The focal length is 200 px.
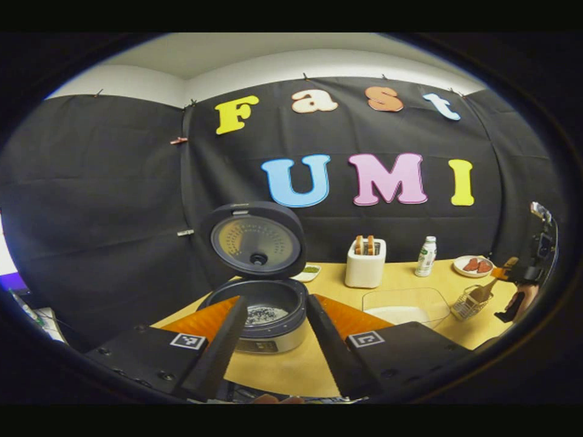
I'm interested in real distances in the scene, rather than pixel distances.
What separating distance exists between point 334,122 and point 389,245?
728 millimetres

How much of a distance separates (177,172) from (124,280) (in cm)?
82.6

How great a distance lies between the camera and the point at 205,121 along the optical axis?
1.008m

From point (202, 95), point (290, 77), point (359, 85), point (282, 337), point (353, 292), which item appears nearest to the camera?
point (282, 337)

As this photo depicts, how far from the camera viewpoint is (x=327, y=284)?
26.29 inches

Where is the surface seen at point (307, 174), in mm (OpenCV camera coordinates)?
(80, -241, 909)

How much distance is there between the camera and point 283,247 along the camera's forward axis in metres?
0.459

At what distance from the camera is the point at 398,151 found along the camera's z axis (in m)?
0.763

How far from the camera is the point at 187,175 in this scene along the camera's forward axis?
1.087m

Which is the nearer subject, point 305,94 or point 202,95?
point 305,94

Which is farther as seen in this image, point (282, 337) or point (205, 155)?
point (205, 155)

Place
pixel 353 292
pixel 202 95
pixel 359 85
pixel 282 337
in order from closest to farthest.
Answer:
pixel 282 337, pixel 353 292, pixel 359 85, pixel 202 95

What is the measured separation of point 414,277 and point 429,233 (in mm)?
333

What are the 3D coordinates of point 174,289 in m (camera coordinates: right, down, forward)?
(-0.725, 0.514, 0.976)

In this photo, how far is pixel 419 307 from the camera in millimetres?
396

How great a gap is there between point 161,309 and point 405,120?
1809 mm

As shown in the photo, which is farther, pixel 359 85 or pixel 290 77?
pixel 290 77

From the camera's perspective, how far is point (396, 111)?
2.359 feet

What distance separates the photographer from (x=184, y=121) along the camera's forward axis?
1039 millimetres

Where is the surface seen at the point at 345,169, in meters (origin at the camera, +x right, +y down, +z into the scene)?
(0.255, -0.261, 0.855)

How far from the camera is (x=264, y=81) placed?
89.8 centimetres

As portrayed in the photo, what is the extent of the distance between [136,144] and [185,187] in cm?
47.2

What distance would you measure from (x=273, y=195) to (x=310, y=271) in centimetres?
46.2
